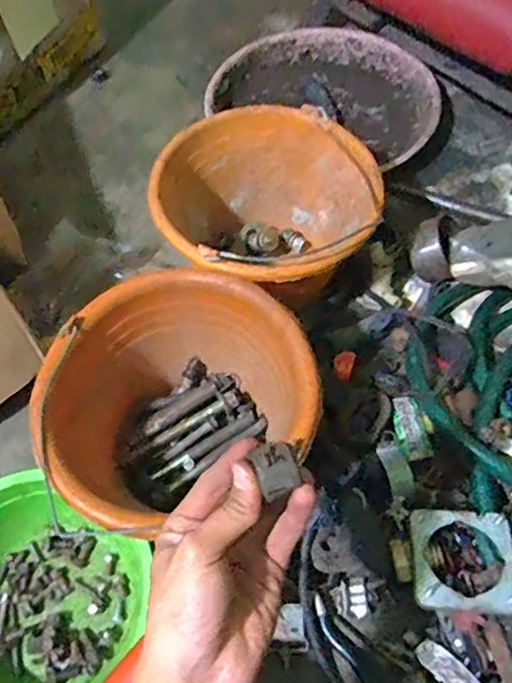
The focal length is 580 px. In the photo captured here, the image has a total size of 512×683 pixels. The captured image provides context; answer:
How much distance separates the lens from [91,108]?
958mm

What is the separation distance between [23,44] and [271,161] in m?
0.438

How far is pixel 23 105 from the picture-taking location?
0.889m

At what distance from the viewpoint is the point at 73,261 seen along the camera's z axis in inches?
30.56

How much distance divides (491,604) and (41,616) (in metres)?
0.416

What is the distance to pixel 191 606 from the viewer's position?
0.926 ft

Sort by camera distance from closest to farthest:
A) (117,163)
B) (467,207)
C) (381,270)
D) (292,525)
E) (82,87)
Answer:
1. (292,525)
2. (381,270)
3. (467,207)
4. (117,163)
5. (82,87)

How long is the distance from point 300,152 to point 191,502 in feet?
1.646

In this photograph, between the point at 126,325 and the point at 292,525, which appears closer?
the point at 292,525

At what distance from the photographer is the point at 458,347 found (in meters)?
0.656

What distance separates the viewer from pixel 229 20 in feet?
3.717

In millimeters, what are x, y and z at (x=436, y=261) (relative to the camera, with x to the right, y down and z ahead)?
(215, -95, 712)

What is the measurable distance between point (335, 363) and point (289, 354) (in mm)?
147

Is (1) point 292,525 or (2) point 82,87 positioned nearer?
(1) point 292,525

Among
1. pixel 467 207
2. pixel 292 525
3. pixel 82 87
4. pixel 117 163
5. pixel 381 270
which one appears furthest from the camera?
pixel 82 87

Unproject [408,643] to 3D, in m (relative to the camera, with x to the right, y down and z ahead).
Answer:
(0.141, 0.280, 0.536)

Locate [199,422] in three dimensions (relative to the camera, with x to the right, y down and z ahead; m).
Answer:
(-0.060, 0.086, 0.609)

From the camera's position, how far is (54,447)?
48.1 centimetres

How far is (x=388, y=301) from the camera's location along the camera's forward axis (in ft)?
2.317

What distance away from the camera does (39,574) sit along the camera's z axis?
1.886 feet

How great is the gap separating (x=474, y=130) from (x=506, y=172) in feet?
0.296

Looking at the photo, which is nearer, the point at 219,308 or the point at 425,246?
the point at 219,308

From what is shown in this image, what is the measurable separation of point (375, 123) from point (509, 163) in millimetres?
209
